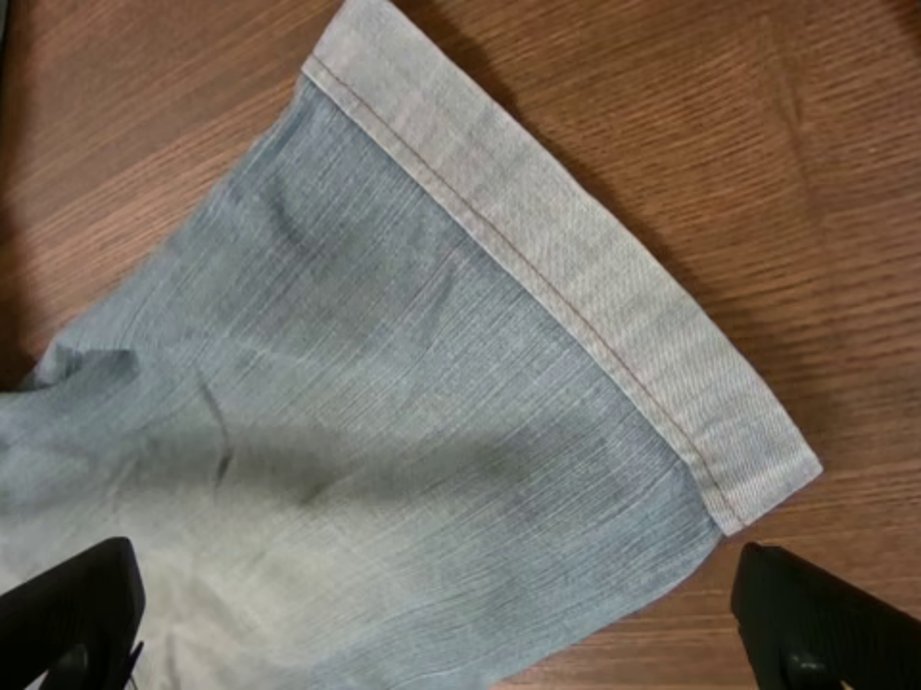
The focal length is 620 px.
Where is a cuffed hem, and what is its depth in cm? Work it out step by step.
Pixel: (382, 69)
Endpoints: (526, 289), (609, 213)
Size in pixels = √((609 - 526)² + (289 - 213)²) = 113 px
Physical size ≈ 3.5 cm
Depth = focal length · physical size / size in pixels = 620 · 3.5 / 113 = 19.2 cm
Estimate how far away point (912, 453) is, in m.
0.17
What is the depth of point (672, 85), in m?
0.18
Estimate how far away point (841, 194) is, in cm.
16.6
